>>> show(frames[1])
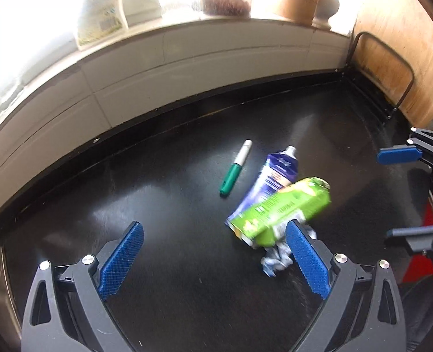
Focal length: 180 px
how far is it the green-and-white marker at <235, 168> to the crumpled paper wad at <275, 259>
Roughly 0.133 metres.
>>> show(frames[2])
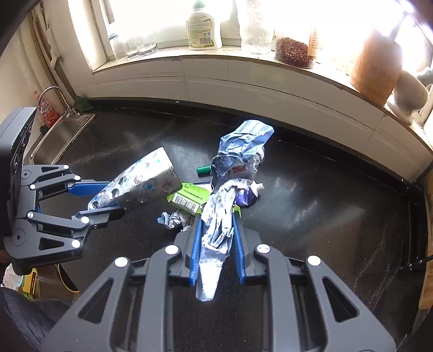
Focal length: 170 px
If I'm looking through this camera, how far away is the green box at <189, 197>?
The depth is 0.236 metres.
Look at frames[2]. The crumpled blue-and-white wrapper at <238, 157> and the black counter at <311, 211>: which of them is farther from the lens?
The farther one is the black counter.
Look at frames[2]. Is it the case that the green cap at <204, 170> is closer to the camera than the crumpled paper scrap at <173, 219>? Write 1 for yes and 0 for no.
0
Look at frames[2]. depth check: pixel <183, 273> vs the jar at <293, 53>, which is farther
The jar at <293, 53>, by depth.
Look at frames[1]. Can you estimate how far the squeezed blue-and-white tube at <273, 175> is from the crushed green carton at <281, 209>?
That's roughly 0.076 metres.
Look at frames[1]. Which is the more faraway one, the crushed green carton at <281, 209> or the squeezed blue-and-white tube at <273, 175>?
The squeezed blue-and-white tube lies farther out.
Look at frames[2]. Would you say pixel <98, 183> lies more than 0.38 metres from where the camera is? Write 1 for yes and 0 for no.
0
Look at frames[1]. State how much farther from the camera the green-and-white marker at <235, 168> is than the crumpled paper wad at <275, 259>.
Roughly 0.073 metres.
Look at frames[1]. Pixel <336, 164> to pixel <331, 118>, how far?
My estimate is 0.138 metres.
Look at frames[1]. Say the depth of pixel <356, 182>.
Around 0.257 metres.
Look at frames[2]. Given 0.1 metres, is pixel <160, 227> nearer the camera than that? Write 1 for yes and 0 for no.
0
